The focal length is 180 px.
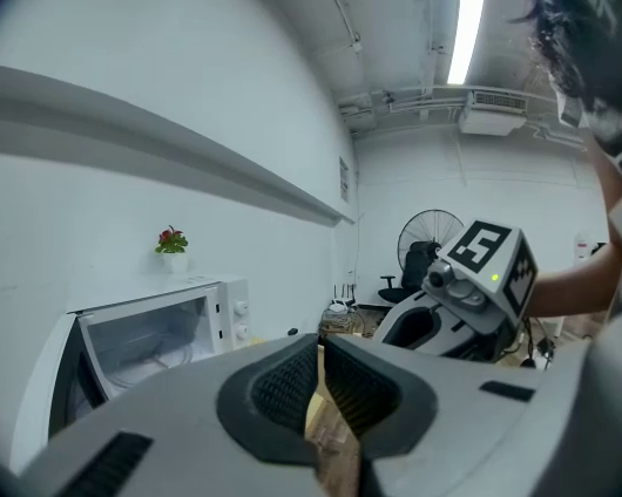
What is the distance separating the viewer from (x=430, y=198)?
96.67 inches

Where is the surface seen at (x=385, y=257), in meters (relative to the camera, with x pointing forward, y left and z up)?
(2.730, -1.207, -0.148)

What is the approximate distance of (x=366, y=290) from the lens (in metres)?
2.82

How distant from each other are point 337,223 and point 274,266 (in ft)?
4.64

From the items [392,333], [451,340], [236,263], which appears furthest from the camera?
[236,263]

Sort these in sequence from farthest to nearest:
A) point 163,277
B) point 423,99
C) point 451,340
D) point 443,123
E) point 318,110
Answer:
point 443,123 > point 423,99 > point 318,110 > point 163,277 > point 451,340

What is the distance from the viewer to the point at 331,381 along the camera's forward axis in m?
0.10

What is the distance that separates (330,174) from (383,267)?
5.736 ft

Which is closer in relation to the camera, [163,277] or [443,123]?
[163,277]

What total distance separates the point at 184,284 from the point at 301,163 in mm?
1116

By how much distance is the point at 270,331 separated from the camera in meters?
1.14

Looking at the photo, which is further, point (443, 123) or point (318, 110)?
point (443, 123)

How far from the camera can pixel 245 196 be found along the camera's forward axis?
961 mm

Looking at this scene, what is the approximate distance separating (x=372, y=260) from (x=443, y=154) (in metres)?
2.22

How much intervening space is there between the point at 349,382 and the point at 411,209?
3.06 metres

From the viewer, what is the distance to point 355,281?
289.4cm

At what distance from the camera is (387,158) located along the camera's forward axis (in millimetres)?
2755

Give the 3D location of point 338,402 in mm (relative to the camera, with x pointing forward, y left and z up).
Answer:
(86, -16, -92)

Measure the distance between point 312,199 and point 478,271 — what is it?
147.5 centimetres

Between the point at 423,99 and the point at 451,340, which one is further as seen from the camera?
the point at 423,99

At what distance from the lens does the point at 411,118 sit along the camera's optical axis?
242.8 cm

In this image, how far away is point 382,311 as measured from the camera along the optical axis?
2.60 m

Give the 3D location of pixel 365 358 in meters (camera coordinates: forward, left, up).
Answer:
(0.075, -0.026, -0.053)
